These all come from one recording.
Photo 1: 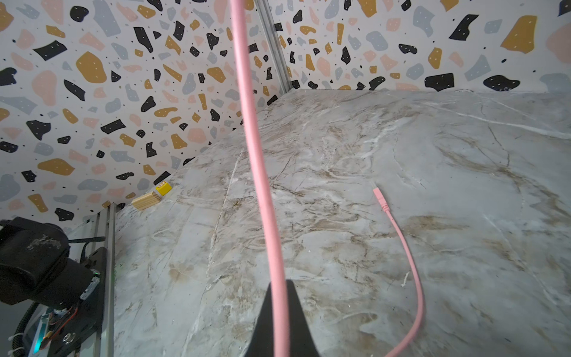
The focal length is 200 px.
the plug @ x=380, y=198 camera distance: 28.9 cm.
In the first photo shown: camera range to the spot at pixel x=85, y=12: 48.0 cm.
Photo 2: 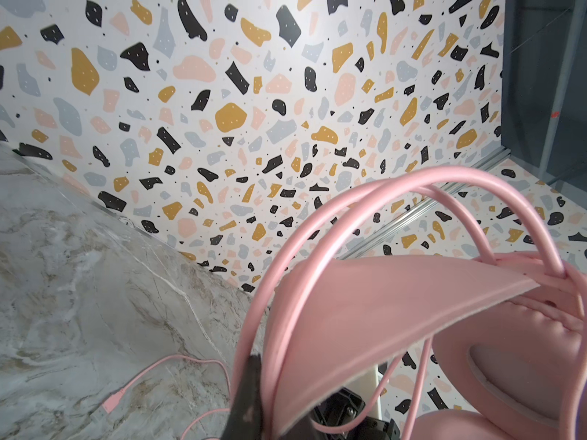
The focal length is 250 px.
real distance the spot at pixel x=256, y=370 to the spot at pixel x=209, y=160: 54.3 cm.
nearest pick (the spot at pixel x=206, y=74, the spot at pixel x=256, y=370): The spot at pixel x=256, y=370.
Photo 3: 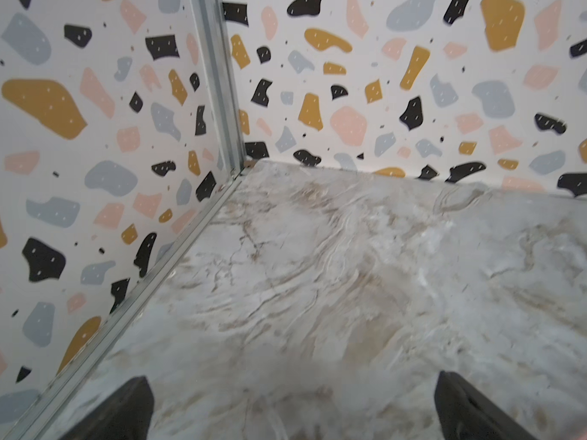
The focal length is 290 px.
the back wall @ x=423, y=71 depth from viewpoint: 38.8 cm.
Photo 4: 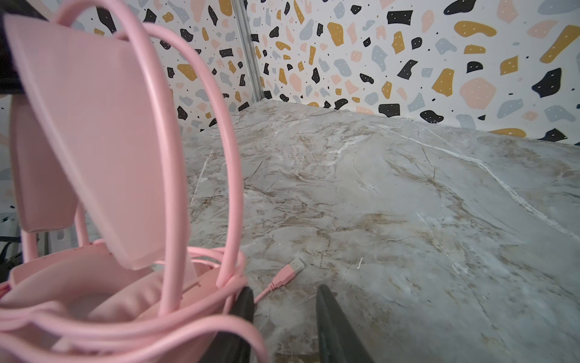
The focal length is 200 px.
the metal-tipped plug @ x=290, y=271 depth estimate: 26.1 cm.
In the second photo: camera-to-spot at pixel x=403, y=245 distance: 88.5 cm.
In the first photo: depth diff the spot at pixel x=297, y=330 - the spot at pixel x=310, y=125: -46.2 cm.
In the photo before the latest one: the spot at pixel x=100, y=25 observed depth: 29.0 cm.
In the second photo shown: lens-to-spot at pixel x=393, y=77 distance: 60.6 cm.
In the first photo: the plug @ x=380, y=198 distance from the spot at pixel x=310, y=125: 29.1 cm.
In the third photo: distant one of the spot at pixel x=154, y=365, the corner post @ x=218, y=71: The corner post @ x=218, y=71.
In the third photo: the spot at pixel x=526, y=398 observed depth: 20.4 cm.
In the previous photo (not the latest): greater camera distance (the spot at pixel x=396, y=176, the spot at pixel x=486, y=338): The spot at pixel x=396, y=176.
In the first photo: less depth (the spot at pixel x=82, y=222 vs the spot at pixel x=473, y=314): The spot at pixel x=473, y=314.
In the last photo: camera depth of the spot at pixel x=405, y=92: 51.4 cm.
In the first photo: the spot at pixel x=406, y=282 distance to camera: 20.7 cm.
